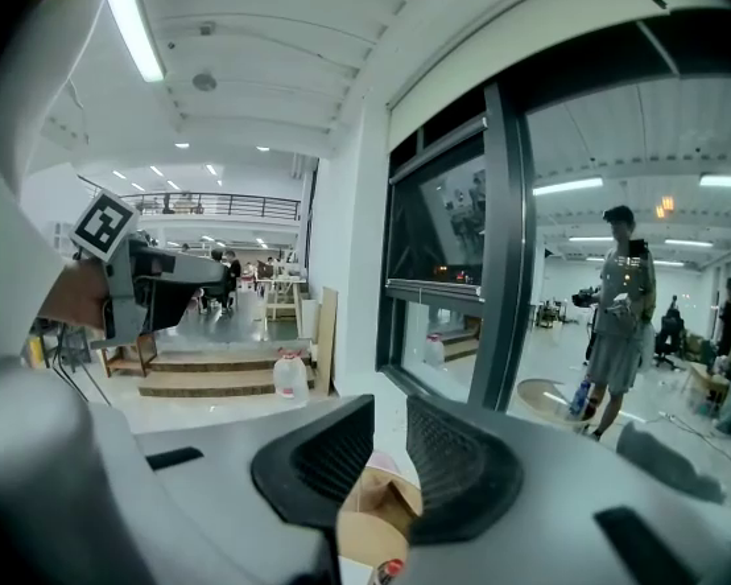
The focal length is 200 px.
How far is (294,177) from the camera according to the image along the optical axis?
22.067ft

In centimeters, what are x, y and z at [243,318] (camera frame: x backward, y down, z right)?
(-327.2, 44.5, -215.9)

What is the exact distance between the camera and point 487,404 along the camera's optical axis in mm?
645

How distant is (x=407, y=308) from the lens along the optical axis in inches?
61.23

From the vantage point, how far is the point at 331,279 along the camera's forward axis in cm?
188.8

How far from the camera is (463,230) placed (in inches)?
33.23

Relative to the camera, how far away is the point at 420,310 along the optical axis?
1.610 metres

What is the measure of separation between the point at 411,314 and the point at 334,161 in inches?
74.71

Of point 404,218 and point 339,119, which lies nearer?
point 404,218

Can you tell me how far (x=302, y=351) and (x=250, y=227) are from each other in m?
6.354

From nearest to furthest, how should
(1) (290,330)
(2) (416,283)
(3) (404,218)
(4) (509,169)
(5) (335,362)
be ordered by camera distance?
(4) (509,169), (2) (416,283), (3) (404,218), (5) (335,362), (1) (290,330)

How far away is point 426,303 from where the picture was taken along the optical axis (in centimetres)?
103.7

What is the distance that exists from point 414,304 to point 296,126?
252.1 centimetres

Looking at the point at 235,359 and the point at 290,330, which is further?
the point at 290,330

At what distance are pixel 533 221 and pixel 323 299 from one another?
77.91 inches

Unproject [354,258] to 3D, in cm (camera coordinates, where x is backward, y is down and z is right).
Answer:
(-138.5, -24.0, -8.0)

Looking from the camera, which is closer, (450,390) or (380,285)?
(450,390)

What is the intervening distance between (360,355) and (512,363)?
1051 mm

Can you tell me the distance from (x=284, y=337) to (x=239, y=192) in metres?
6.423

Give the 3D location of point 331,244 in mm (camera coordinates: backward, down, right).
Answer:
(-1918, -461, -330)

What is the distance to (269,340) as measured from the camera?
241.7 cm

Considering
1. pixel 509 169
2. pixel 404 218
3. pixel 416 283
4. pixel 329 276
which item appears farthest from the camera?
pixel 329 276

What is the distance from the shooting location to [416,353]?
1647mm
